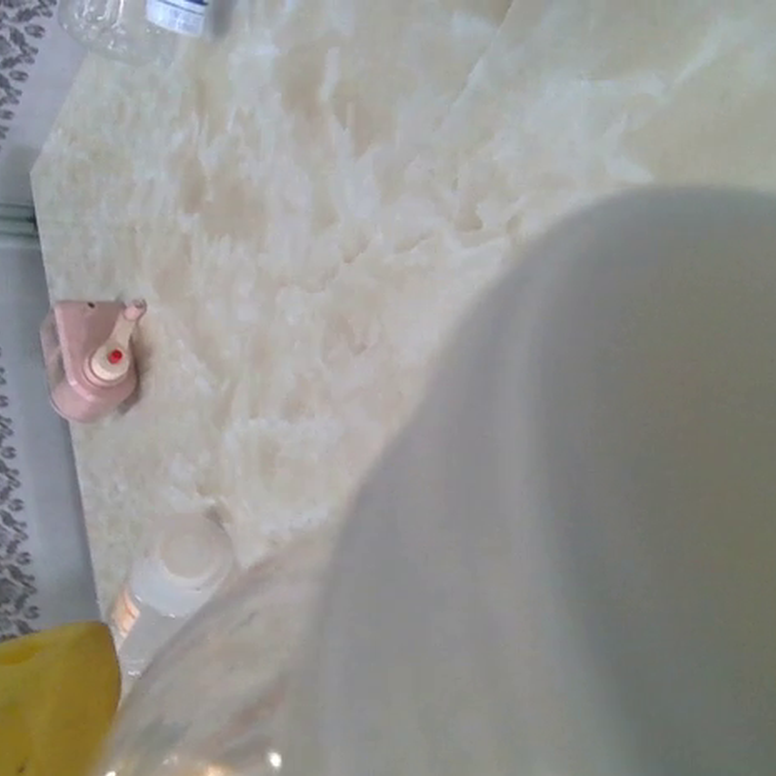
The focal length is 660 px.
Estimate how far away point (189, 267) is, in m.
0.45
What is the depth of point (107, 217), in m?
0.56
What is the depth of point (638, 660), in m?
0.20
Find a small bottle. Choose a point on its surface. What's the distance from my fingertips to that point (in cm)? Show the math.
Where the fingertips would meet: pixel (386, 654), depth ≈ 9.3 cm
Small bottle: pixel (187, 565), depth ≈ 41.3 cm
Forward = object depth - fingertip depth = 41.3 - 9.3 = 32.0 cm
Right of the fingertips ≈ -12.3 cm
Down from the fingertips ≈ 6.5 cm
Distance = √(forward² + right² + down²) = √(32.0² + (-12.3)² + 6.5²) = 34.9 cm
